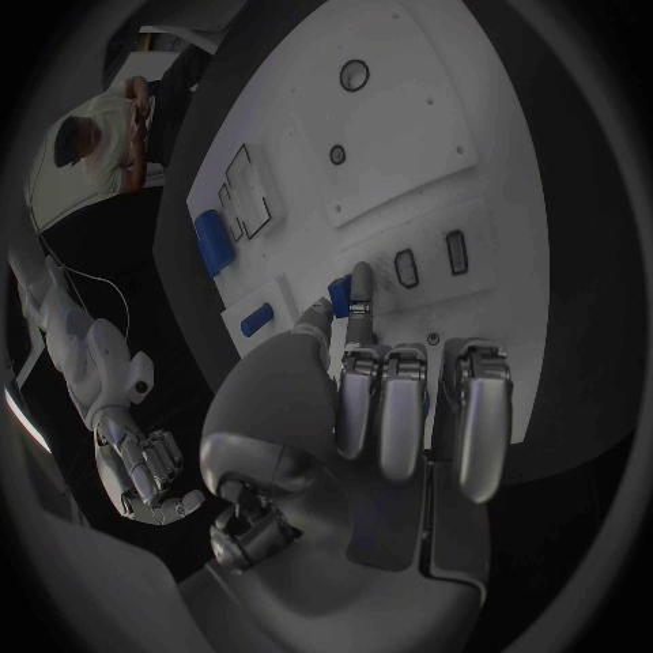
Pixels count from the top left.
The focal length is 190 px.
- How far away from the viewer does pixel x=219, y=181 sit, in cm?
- Its depth is about 17.0 centimetres.
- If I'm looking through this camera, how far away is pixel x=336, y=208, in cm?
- About 12.4 centimetres.
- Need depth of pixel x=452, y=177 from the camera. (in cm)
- Around 8.7 centimetres.
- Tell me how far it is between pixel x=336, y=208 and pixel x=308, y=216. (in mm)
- Close to 32 millimetres.
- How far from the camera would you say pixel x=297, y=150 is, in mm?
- 124 millimetres.
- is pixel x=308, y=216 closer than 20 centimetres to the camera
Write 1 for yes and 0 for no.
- 1
